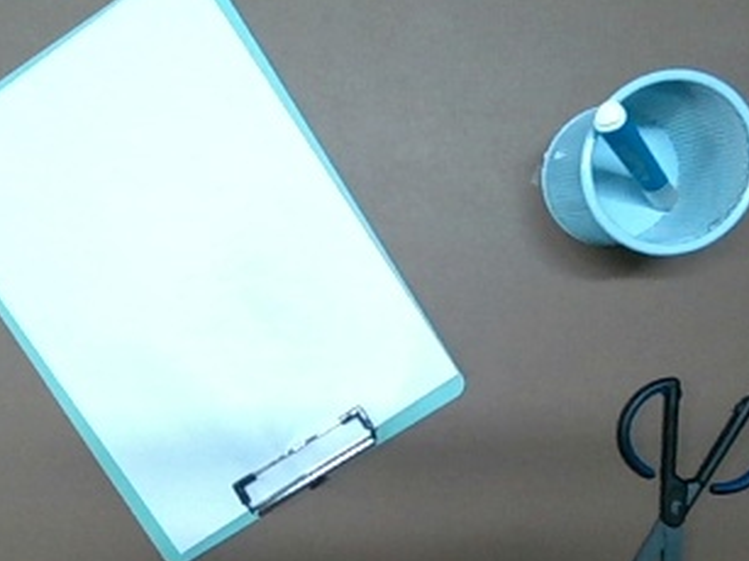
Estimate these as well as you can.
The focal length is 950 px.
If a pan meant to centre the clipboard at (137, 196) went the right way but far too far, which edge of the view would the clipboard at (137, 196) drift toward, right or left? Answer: right
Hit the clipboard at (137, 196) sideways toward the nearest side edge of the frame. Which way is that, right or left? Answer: left
